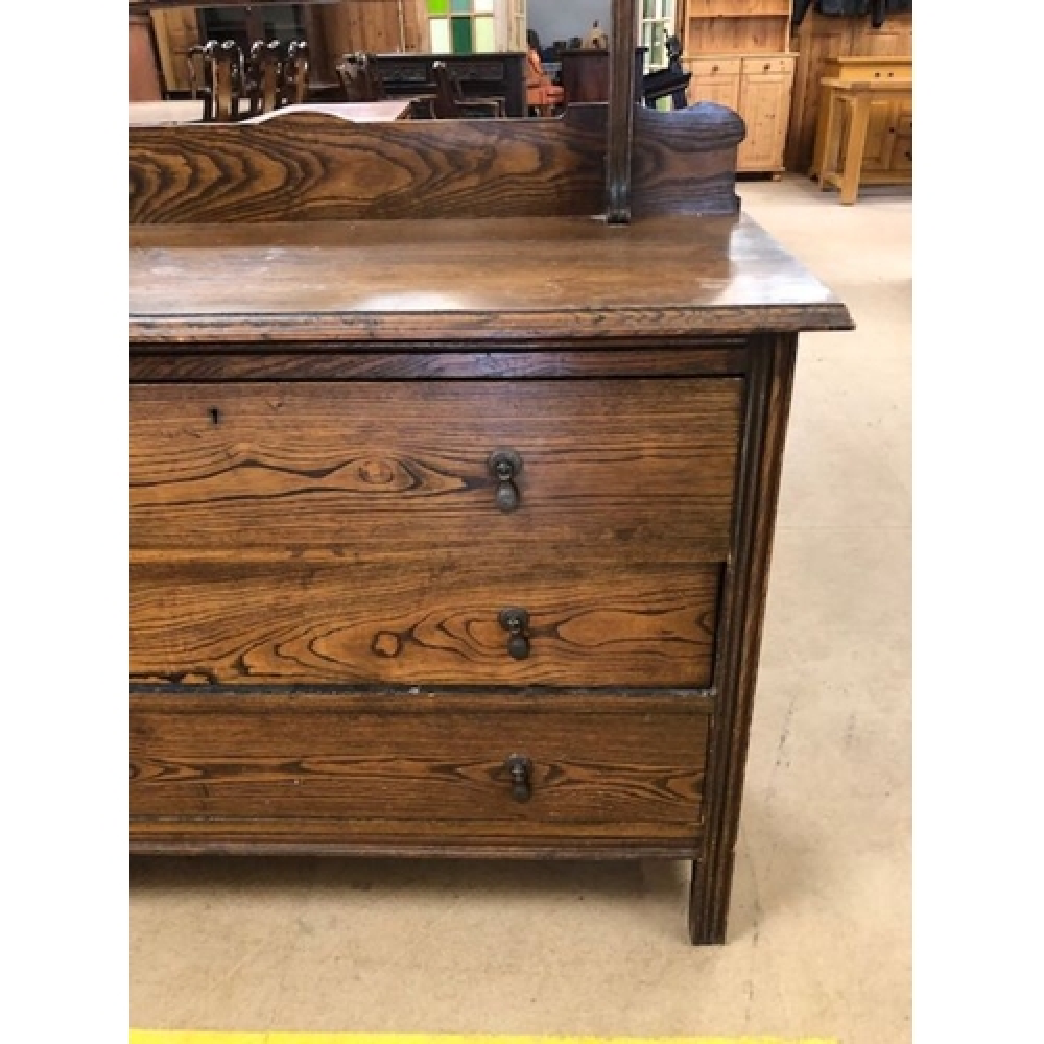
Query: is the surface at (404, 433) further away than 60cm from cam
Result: yes
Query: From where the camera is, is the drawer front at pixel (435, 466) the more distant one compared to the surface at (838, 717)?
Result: no
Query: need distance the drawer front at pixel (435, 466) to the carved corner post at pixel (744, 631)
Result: 44cm
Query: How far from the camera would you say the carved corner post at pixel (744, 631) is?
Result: 171cm
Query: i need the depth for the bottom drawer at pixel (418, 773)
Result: 186cm
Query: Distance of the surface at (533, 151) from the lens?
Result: 196cm
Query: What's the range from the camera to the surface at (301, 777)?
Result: 187cm
